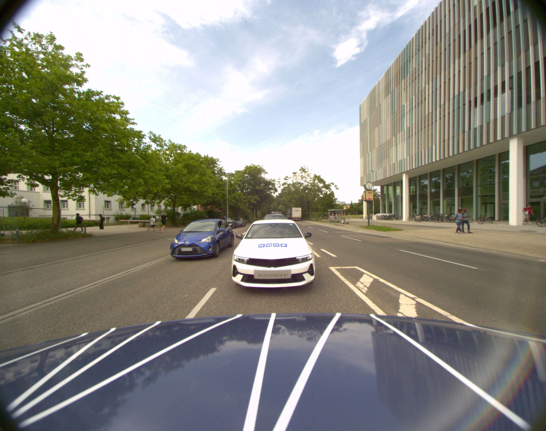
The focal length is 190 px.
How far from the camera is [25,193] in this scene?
28.4 metres

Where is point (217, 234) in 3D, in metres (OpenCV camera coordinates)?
(-2.32, 0.70, 7.80)

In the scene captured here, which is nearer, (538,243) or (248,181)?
(538,243)

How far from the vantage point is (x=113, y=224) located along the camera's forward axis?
30.8 meters

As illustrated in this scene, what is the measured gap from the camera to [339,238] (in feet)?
44.9

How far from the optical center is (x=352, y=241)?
11.9m

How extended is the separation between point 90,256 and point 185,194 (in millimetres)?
15870

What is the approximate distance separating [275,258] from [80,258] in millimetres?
9103

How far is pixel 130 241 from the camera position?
12.5m

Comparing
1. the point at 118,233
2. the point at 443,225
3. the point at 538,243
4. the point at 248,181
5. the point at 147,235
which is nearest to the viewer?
the point at 538,243

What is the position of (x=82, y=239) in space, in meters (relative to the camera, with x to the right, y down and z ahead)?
(-13.10, 1.52, 13.11)

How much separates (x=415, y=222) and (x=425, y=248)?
74.6 ft

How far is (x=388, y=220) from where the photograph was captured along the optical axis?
35.7m

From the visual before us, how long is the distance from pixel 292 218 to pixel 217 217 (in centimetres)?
1980

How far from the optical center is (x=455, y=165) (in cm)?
2701

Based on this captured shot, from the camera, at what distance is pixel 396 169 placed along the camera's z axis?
32.8m

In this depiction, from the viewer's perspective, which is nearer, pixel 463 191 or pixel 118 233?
pixel 118 233

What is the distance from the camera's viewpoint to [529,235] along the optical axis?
1219 cm

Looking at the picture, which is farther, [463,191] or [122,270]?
[463,191]

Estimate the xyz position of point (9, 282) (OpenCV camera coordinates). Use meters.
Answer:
(-7.23, 1.77, 5.23)

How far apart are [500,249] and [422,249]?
3.17 m

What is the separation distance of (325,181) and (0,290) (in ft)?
197

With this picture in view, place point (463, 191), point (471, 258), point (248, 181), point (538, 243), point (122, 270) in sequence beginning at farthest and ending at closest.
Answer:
point (248, 181)
point (463, 191)
point (538, 243)
point (471, 258)
point (122, 270)
